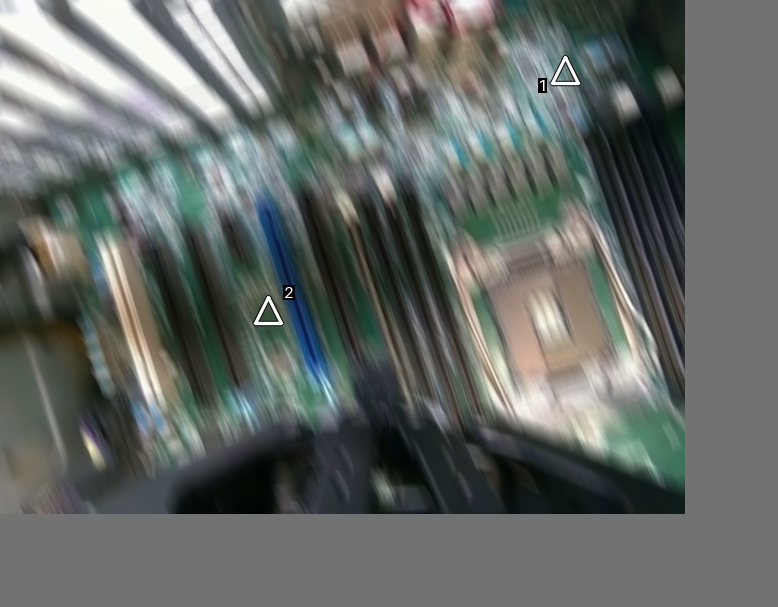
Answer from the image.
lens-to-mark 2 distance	218 millimeters
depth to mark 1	207 millimeters
